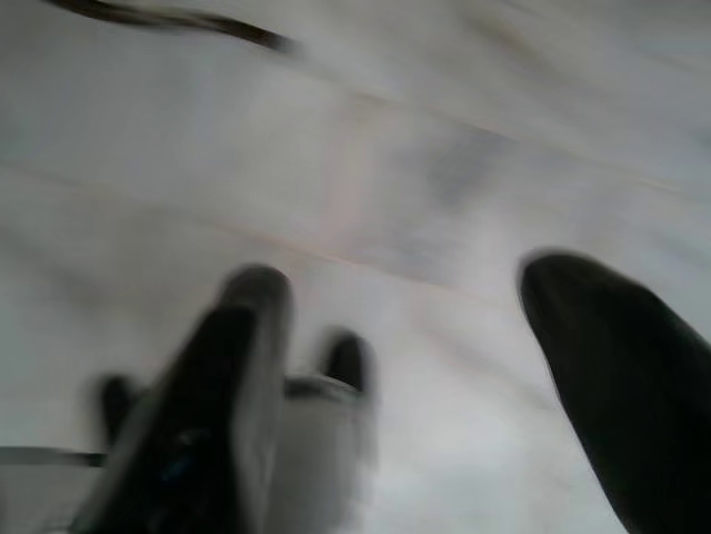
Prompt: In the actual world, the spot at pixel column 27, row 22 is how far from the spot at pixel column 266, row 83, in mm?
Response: 442

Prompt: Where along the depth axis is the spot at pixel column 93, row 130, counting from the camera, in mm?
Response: 737

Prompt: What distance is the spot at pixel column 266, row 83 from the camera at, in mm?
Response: 705

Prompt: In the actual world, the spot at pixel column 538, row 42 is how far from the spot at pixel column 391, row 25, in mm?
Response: 236

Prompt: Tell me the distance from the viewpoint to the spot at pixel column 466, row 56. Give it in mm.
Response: 708

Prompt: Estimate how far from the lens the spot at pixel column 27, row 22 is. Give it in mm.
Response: 764

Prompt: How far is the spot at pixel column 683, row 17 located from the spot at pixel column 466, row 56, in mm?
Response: 361

